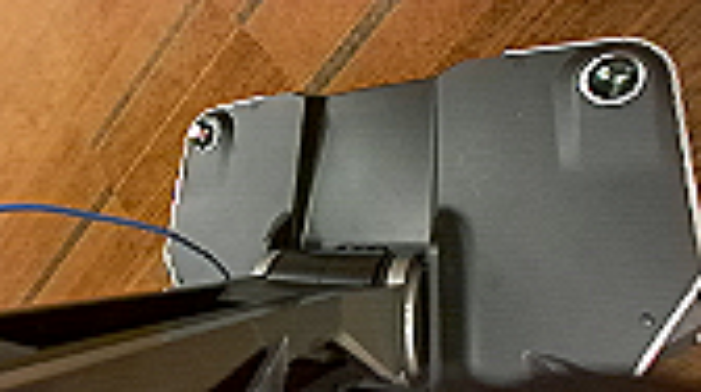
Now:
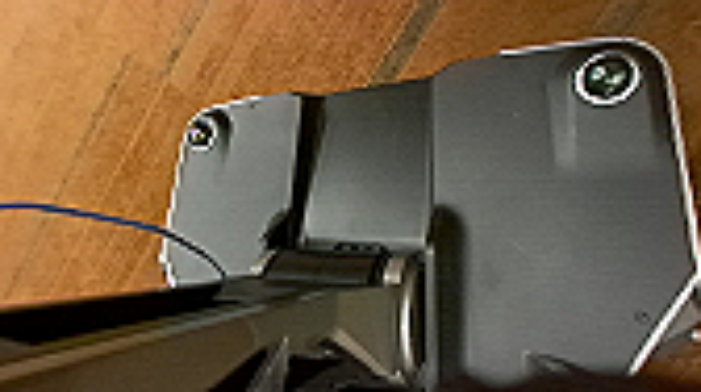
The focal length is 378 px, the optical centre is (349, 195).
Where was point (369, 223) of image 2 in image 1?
[373, 219]
